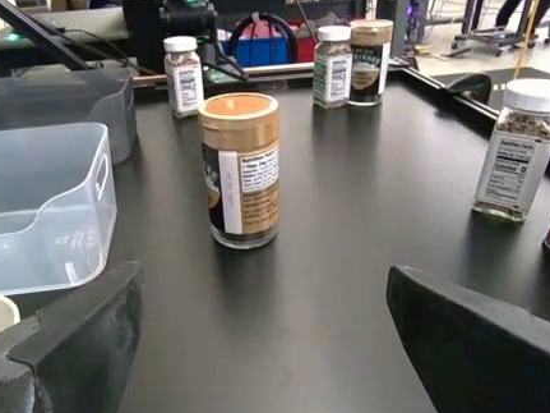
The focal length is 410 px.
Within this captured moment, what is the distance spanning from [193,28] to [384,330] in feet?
1.819

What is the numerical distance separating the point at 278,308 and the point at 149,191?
20.7cm

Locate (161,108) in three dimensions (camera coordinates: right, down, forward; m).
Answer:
(-0.183, -0.158, 0.650)

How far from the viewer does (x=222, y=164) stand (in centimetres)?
29.9

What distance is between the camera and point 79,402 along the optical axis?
67mm

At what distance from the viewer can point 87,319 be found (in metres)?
0.070

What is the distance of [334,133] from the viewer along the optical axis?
54.9 cm

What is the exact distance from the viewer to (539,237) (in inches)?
14.06

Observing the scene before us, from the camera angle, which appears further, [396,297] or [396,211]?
[396,211]

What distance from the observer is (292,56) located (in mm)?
2119

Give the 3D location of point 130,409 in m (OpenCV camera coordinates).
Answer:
(-0.080, 0.112, 0.220)

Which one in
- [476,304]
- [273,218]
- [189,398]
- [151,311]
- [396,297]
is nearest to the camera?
[476,304]

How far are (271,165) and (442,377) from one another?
0.235 m

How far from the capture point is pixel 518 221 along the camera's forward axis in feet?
1.229

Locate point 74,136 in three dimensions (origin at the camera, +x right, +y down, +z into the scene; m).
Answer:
(-0.185, -0.065, 0.364)

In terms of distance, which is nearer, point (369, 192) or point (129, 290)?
point (129, 290)

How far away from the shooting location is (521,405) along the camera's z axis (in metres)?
0.068

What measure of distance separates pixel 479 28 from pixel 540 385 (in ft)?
17.960

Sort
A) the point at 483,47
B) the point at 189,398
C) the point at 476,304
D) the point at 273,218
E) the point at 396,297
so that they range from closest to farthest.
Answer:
1. the point at 476,304
2. the point at 396,297
3. the point at 189,398
4. the point at 273,218
5. the point at 483,47

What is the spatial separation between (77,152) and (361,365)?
0.994ft

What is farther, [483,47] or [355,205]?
[483,47]

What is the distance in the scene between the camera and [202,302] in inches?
11.34

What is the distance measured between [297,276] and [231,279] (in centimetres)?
4.9
